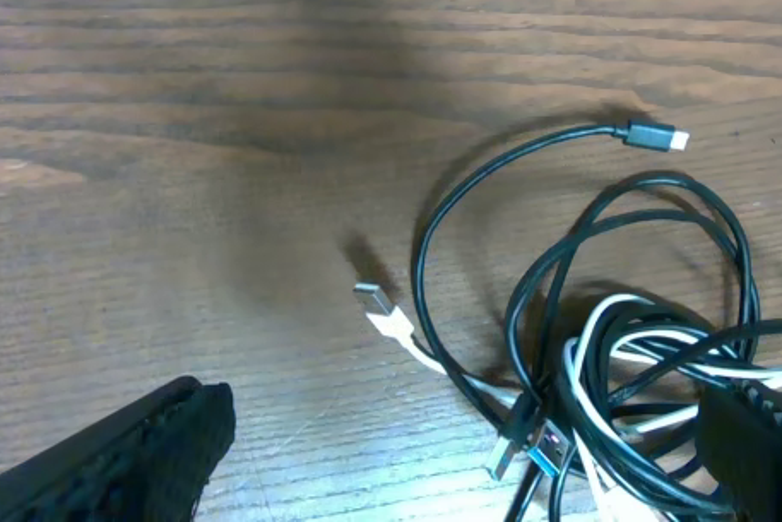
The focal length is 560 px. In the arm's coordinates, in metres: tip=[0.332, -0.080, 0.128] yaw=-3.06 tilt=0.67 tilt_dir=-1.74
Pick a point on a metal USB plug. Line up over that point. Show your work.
Metal USB plug: pixel (375, 300)
Spot straight below the gripper: (400, 358)
Offset right in the image ~ -0.012 m
Offset up in the image ~ 0.022 m
Image right, in the arm's axes = (cos(yaw), sin(yaw)) = (cos(-3.06), sin(-3.06)) = (-0.997, -0.082)
Image up, in the arm's axes = (-sin(yaw), cos(yaw)) = (0.082, -0.997)
Move = offset right * image right + offset up * image up = -0.012 * (-0.997, -0.082) + 0.022 * (0.082, -0.997) = (0.014, -0.021) m
Goal = tip + move = (0.332, -0.080) + (0.014, -0.021) = (0.346, -0.101) m
Distance to move = sqrt(0.014**2 + (-0.021)**2) = 0.025 m
Lined up before moving (within 0.02 m)? 0.025 >= 0.02, so no
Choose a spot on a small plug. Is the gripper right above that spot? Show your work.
Small plug: pixel (657, 137)
Spot straight below the gripper: (400, 358)
Offset right in the image ~ 0.105 m
Offset up in the image ~ 0.094 m
Image right, in the arm's axes = (cos(yaw), sin(yaw)) = (cos(-3.06), sin(-3.06)) = (-0.997, -0.082)
Image up, in the arm's axes = (-sin(yaw), cos(yaw)) = (0.082, -0.997)
Move = offset right * image right + offset up * image up = 0.105 * (-0.997, -0.082) + 0.094 * (0.082, -0.997) = (-0.097, -0.102) m
Goal = tip + move = (0.332, -0.080) + (-0.097, -0.102) = (0.235, -0.182) m
Distance to move = sqrt((-0.097)**2 + (-0.102)**2) = 0.141 m
Lined up (within 0.02 m)? 0.141 >= 0.02, so no
